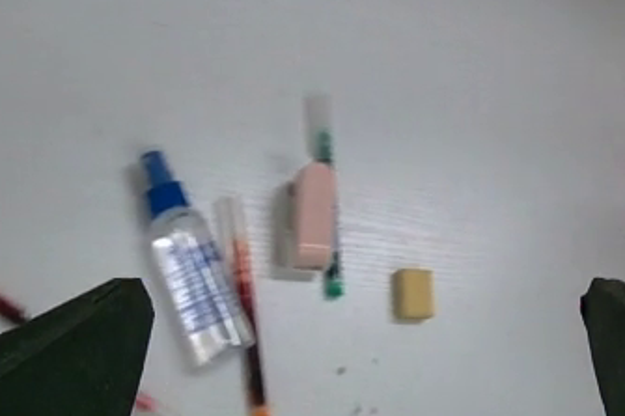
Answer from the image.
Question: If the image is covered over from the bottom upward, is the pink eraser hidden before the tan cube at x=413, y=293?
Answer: no

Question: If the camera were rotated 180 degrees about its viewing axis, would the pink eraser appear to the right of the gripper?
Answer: yes

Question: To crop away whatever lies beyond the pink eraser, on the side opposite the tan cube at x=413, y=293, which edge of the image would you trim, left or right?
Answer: left

